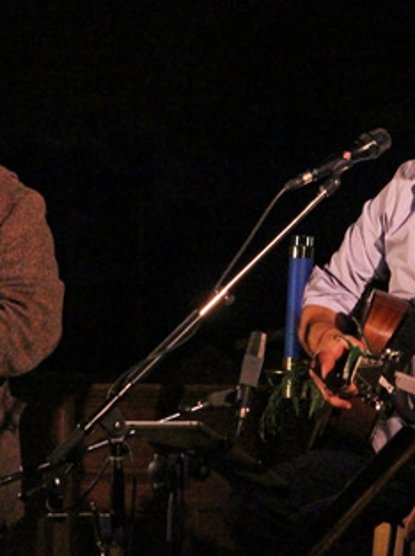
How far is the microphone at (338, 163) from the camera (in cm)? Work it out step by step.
Edge pixels: (283, 190), (391, 135)
Actual span across the line of sight ~ 33.7 cm
Span in pixels = sqrt((391 - 283)**2 + (190 - 135)**2) = 121 px
Focal length ~ 2670 px
Distance from the camera = focal length * actual span / span in pixels = 2670 * 33.7 / 121 = 743.6 cm
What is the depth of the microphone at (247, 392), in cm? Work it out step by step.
Edge pixels: (259, 330), (235, 441)
Actual span across the line of sight ~ 29.1 cm
Span in pixels = sqrt((259 - 235)**2 + (441 - 330)**2) = 114 px
Distance from the camera = focal length * actual span / span in pixels = 2670 * 29.1 / 114 = 681.6 cm
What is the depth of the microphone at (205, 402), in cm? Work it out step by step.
Edge pixels: (180, 409), (237, 396)
Actual span across the line of sight ~ 15.0 cm
Span in pixels = sqrt((237 - 180)**2 + (409 - 396)**2) = 58 px
Distance from the camera = focal length * actual span / span in pixels = 2670 * 15.0 / 58 = 690.5 cm
